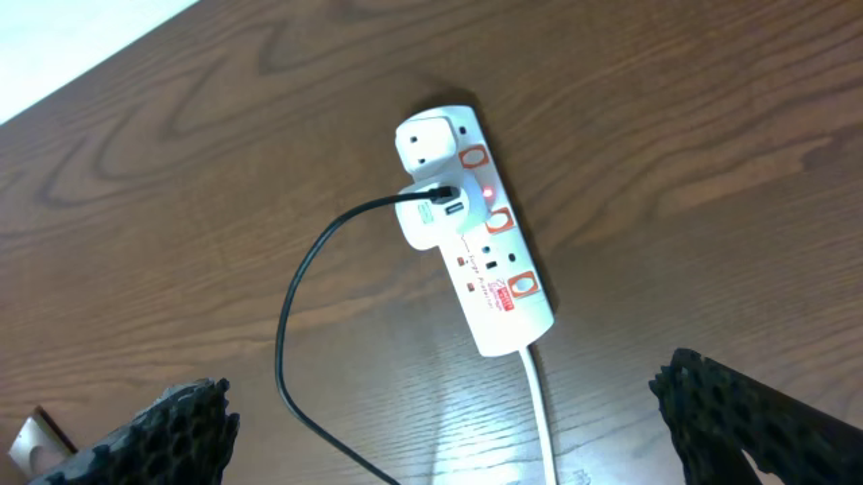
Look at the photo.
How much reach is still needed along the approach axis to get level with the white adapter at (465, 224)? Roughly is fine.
Approx. 0.23 m
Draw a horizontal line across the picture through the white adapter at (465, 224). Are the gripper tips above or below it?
Below
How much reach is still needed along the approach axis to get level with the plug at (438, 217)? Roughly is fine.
Approx. 0.23 m
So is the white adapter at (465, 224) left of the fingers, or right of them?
Right
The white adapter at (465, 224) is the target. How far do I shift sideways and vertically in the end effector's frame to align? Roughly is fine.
Right: 0.03 m; down: 0.05 m
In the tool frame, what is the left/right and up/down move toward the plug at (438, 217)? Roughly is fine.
Right: 0.01 m; down: 0.05 m
